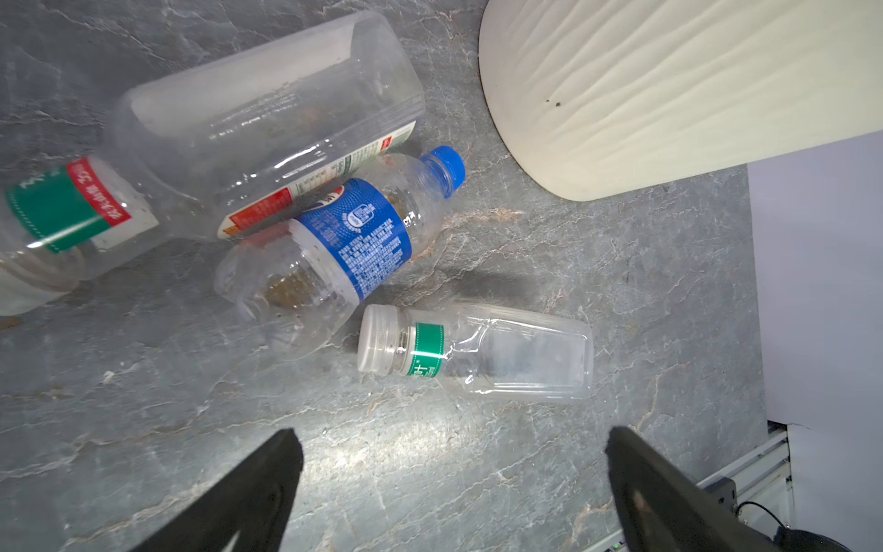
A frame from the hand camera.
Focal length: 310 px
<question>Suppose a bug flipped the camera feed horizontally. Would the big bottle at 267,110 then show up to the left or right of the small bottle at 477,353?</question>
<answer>right</answer>
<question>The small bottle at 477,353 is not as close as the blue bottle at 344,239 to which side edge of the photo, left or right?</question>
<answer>left</answer>
